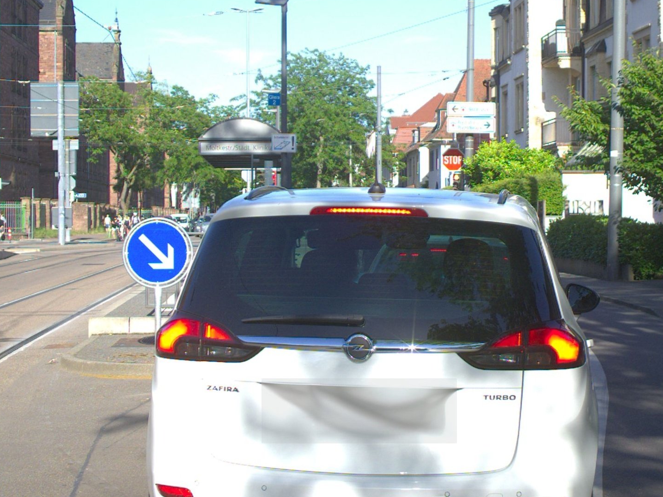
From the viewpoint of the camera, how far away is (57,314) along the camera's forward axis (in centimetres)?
2356

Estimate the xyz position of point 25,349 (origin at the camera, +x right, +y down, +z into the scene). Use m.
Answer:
(-3.42, 1.12, 17.79)

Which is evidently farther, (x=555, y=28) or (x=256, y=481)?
(x=555, y=28)

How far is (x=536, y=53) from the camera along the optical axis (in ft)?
224

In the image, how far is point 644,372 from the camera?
51.7 ft

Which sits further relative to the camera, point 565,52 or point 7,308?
point 565,52

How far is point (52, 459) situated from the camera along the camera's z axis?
32.3 feet

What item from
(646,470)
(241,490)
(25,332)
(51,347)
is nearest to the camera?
(241,490)

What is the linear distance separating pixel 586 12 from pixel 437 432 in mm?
61583

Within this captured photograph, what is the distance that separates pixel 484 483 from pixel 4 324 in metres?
16.4

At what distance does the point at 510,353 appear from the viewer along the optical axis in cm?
574

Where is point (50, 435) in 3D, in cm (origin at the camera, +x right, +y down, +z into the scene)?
(-192, 127, 1088)

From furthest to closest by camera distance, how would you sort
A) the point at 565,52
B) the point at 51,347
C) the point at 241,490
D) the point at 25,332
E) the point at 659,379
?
the point at 565,52, the point at 25,332, the point at 51,347, the point at 659,379, the point at 241,490

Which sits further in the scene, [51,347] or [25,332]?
[25,332]

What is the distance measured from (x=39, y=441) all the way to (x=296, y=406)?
533cm

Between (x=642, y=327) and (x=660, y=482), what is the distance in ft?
41.4

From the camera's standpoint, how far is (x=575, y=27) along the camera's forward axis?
63291 millimetres

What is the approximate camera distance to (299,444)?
588 centimetres

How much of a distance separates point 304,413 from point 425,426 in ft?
1.54

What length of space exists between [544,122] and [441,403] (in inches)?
2429

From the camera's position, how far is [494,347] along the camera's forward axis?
5932 mm

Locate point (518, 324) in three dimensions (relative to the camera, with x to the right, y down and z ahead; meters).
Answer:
(0.69, 0.28, 5.82)

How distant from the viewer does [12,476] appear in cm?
931
